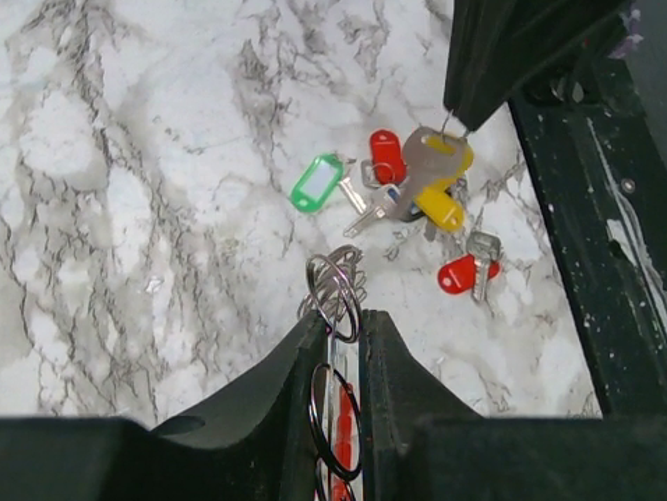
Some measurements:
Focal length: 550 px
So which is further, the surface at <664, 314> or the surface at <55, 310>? surface at <664, 314>
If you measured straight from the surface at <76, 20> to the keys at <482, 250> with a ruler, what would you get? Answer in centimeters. 33.5
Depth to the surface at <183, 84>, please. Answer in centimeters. 39.8
